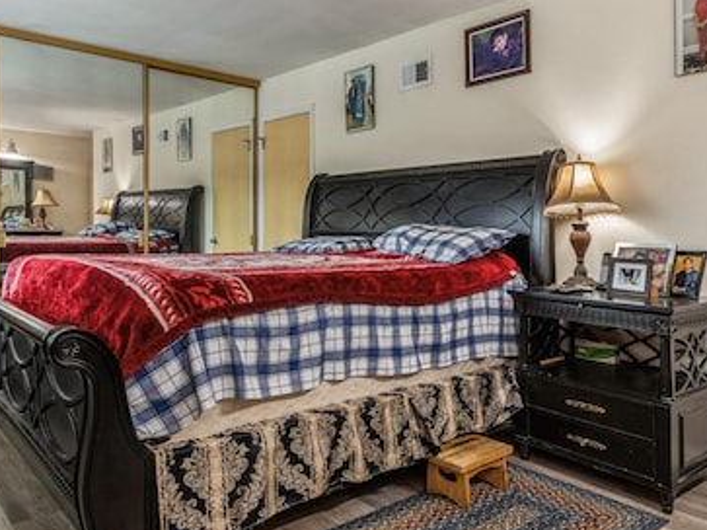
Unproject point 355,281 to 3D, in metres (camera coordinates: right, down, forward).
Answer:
(0.01, 0.06, 2.43)

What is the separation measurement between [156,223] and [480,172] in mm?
2817

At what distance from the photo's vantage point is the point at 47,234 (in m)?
4.52

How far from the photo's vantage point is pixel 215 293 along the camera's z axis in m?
2.03

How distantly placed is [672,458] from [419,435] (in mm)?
993

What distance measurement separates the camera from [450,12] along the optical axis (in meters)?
3.79

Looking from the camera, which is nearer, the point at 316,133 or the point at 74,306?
the point at 74,306

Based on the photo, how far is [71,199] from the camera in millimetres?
4576

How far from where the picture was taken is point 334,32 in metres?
4.18

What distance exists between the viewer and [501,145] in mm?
3631

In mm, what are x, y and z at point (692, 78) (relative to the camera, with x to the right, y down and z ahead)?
(1588, -872, 2720)

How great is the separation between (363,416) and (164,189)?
328cm

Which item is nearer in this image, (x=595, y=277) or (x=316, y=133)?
(x=595, y=277)

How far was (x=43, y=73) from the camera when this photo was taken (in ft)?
14.6

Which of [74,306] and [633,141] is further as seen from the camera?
[633,141]

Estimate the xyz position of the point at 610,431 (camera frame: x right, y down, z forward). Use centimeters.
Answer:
(108, 69, 255)

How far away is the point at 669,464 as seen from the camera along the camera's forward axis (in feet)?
7.73

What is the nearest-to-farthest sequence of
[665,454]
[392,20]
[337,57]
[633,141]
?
[665,454] < [633,141] < [392,20] < [337,57]

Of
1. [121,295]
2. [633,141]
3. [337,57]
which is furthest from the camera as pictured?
[337,57]

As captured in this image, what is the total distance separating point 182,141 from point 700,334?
13.5 feet

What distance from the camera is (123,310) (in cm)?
193

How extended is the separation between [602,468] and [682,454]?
319mm

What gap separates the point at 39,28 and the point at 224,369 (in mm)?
3424
